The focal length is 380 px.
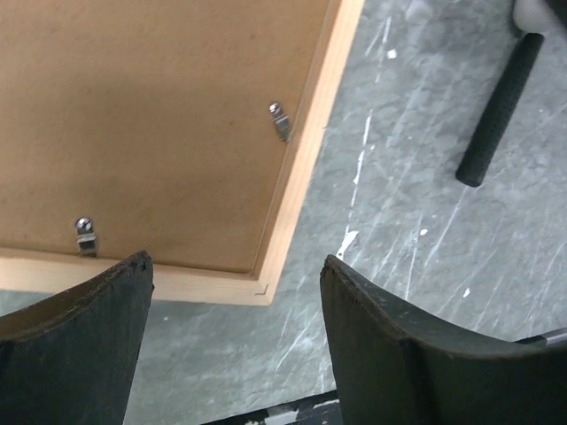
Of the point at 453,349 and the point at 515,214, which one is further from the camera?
the point at 515,214

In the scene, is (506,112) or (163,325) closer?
(163,325)

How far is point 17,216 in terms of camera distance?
153 mm

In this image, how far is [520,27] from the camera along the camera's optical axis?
12.17 inches

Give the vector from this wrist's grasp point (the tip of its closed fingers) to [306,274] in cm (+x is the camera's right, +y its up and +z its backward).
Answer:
(3.3, -2.4, -11.5)

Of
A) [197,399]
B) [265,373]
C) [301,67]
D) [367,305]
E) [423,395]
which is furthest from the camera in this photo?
[265,373]

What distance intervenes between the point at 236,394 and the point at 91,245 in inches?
5.88

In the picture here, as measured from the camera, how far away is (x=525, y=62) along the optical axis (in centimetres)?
31.5

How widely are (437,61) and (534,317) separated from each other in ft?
1.195

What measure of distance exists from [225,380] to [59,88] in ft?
0.647

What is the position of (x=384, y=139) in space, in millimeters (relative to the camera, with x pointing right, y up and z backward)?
(69, 51, -271)

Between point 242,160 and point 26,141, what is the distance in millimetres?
100

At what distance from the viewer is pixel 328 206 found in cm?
25.8

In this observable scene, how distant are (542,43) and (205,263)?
0.316 meters

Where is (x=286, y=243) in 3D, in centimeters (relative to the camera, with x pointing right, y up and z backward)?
(0.1, -1.8, -22.2)

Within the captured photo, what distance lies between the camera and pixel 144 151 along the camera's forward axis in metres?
0.175

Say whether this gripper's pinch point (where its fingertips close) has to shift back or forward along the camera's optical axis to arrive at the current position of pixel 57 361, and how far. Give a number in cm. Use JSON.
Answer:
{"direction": "back", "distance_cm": 7.6}

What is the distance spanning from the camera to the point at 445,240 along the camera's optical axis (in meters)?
0.340

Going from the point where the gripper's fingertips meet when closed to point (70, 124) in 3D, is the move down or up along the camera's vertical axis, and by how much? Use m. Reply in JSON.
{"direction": "up", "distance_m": 0.056}

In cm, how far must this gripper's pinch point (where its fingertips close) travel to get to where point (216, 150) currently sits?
7.0

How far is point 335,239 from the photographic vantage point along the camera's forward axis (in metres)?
0.270

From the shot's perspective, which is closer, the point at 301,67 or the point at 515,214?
the point at 301,67

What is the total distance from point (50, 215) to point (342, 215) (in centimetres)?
17.9

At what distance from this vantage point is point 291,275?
0.256 metres

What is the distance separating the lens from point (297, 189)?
0.711ft

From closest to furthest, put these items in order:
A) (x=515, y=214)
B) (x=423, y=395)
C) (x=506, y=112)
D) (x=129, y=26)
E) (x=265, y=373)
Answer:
1. (x=423, y=395)
2. (x=129, y=26)
3. (x=265, y=373)
4. (x=506, y=112)
5. (x=515, y=214)

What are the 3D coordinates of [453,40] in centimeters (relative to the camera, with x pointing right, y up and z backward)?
(12.1, 12.4, -28.4)
